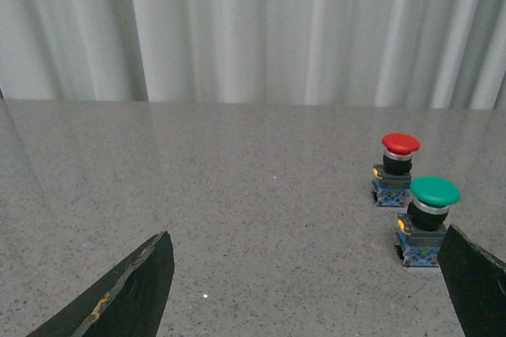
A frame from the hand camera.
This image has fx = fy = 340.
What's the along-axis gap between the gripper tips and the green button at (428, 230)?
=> 5.4 in
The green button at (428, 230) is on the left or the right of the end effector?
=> right
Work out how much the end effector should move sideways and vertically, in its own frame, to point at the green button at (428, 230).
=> right 4.8 in / down 4.6 in
